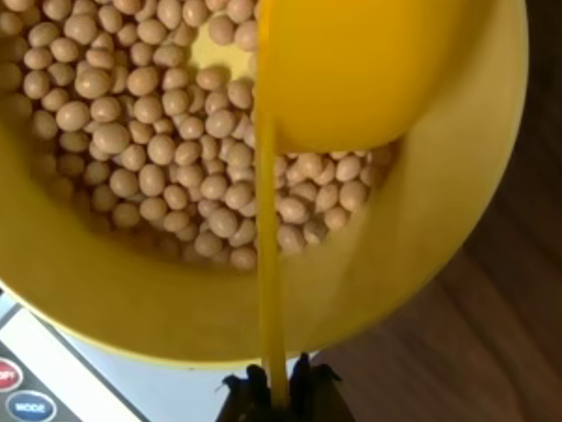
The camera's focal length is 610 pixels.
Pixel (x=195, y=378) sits 0.18 meters from the camera.
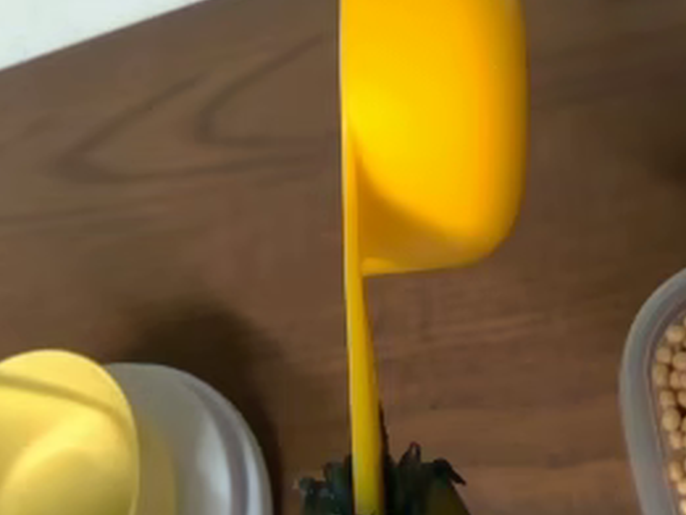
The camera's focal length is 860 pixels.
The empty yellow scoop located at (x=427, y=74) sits 0.11 meters from the camera.
